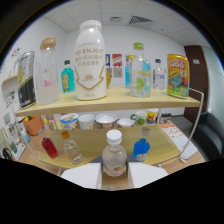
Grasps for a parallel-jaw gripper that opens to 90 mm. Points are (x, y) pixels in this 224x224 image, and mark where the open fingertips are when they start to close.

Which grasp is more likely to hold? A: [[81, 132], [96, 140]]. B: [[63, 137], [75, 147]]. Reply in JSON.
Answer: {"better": "B", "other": "misses"}

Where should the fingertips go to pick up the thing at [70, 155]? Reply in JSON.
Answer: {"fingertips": [[61, 150], [78, 136]]}

